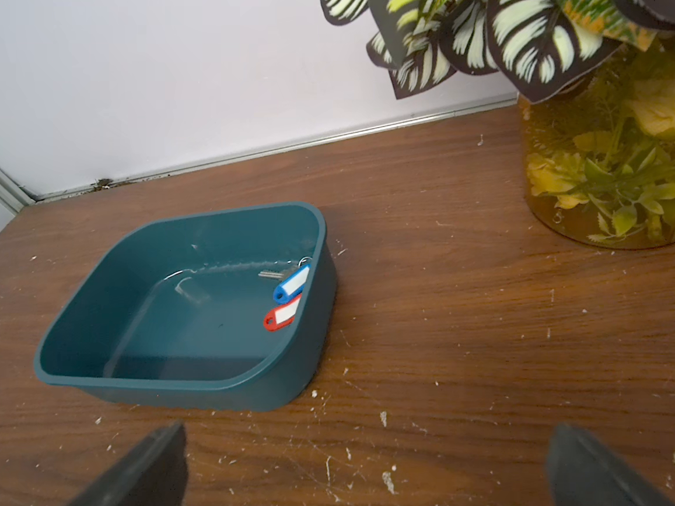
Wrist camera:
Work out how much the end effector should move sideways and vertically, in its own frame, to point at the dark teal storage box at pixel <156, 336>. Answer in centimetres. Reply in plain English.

Aligning the claw with the dark teal storage box at pixel <156, 336> in the gripper's own frame takes 19.8 cm left and 18.2 cm down.

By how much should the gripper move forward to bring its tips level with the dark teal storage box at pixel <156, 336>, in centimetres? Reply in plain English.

The approach-axis offset between the TCP and the dark teal storage box at pixel <156, 336> is 24.5 cm.

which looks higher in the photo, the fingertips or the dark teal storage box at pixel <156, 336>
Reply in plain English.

The dark teal storage box at pixel <156, 336> is higher in the photo.

